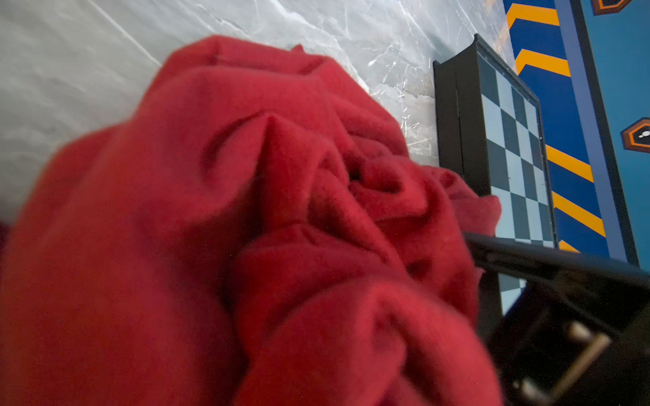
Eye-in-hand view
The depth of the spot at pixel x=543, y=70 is 15.8 in.
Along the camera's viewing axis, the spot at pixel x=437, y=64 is 8.7 in out.
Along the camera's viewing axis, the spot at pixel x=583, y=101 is 14.5 in out.
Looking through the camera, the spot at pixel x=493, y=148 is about 7.2 in away.
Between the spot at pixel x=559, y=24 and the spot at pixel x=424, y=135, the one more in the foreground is the spot at pixel x=424, y=135.
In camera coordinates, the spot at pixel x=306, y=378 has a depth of 1.8 in.
